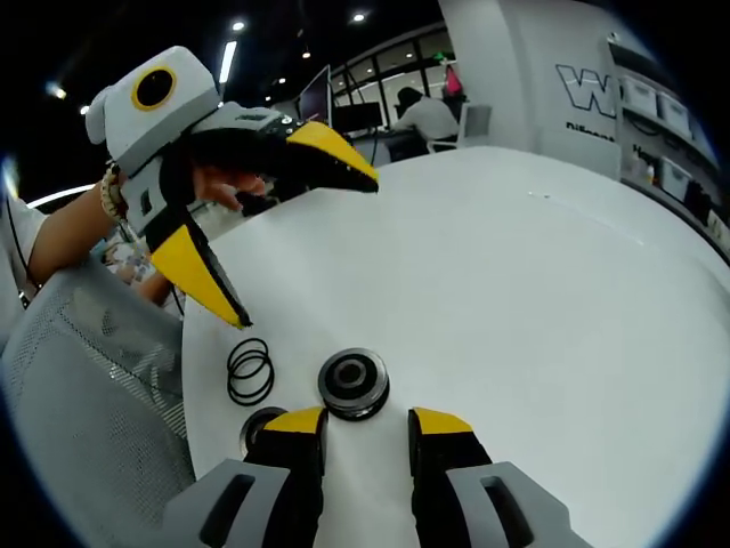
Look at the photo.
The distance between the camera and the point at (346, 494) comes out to 9.5 centimeters.
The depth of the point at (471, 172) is 48.8 centimeters.
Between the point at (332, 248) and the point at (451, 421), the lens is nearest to the point at (451, 421).
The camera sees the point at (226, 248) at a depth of 40.2 centimeters.
